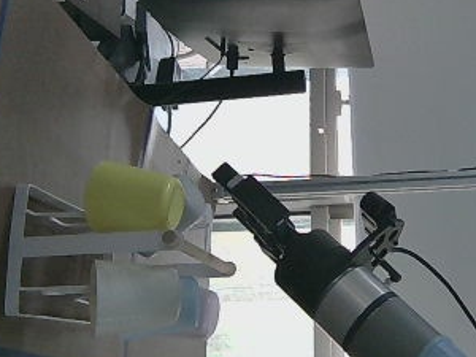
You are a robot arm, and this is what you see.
the yellow cup est. width ... 7.0 cm
the yellow cup measured length ... 10.0 cm
camera depth of the yellow cup ... 76.1 cm
